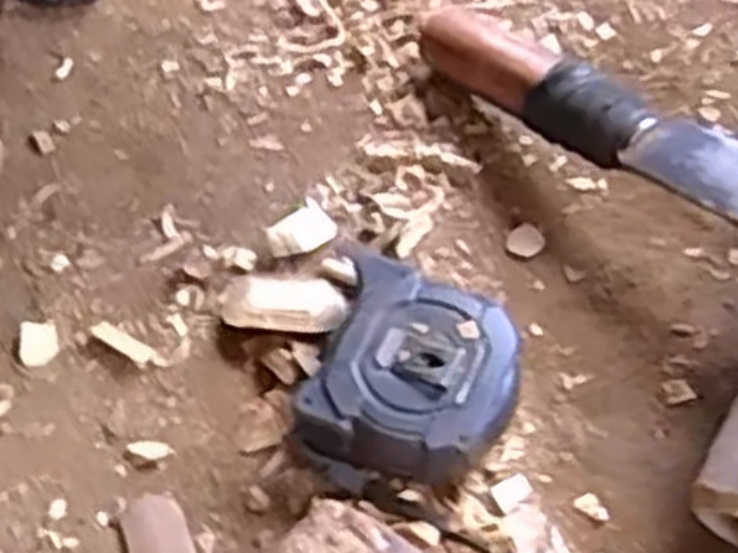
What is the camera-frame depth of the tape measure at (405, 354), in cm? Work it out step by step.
Edges: (421, 271), (348, 492)
True size across the view: about 9.6 cm
Size in the image = sqrt((421 - 348)^2 + (492 - 271)^2) = 233 px
Focal length: about 1140 px
Distance from the camera = focal length * true size / size in the image = 1140 * 9.6 / 233 = 47.0 cm
